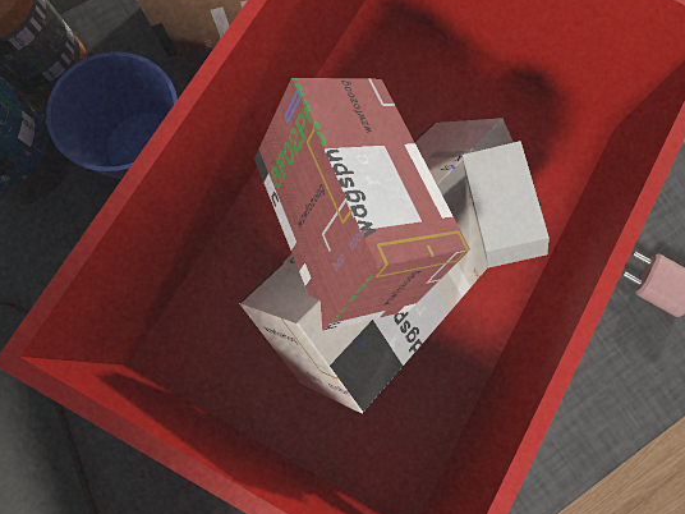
Query: please estimate depth for the spot at (x=409, y=313)
Result: 40.7 cm
Query: i need the depth for the block at (x=505, y=205)
Result: 37.9 cm
Query: Which is farther away in this picture, the spot at (x=122, y=388) or the box at (x=355, y=200)?
Result: the spot at (x=122, y=388)
Query: Depth-wise, the spot at (x=449, y=326) or the spot at (x=505, y=174): which comes first?
Result: the spot at (x=505, y=174)
Query: Along the viewing direction, how far away is the spot at (x=344, y=243)?
Result: 33.8 cm
Query: need distance the block at (x=505, y=205) to the box at (x=355, y=200)
Result: 10.0 cm
Query: Tell me if the spot at (x=206, y=186) is beyond 20 cm from the camera.
Result: yes
Query: I'd like the distance from the camera to the spot at (x=150, y=307).
Result: 48.6 cm
